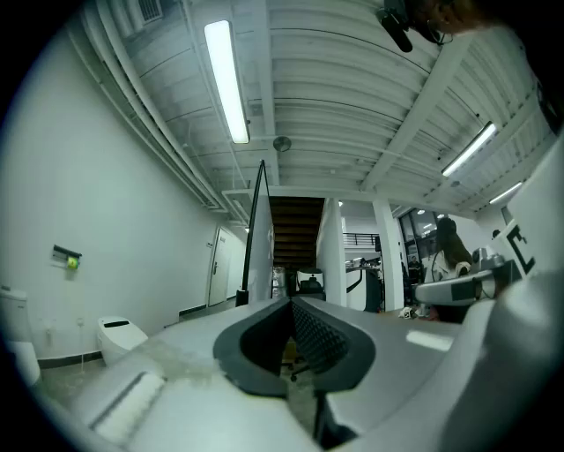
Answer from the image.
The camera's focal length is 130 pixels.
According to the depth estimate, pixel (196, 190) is 7.1 ft from the camera.
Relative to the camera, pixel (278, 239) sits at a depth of 10.2 ft.
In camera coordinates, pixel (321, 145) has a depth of 5.3 ft.
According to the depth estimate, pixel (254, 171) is 7.1 ft from the camera.
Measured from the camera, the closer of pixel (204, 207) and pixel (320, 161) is pixel (320, 161).
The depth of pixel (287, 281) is 8.7 ft.
